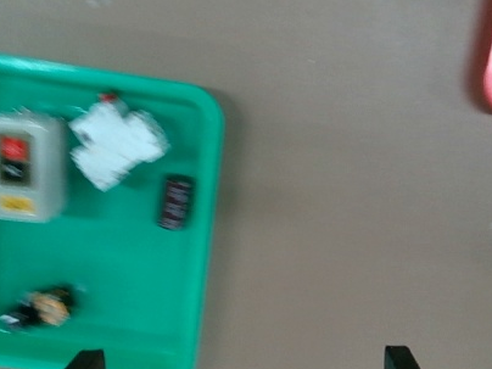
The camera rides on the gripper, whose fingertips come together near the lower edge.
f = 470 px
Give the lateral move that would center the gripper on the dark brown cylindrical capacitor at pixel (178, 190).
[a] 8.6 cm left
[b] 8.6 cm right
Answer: a
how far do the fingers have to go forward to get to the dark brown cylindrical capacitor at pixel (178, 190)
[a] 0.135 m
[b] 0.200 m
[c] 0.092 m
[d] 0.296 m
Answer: d
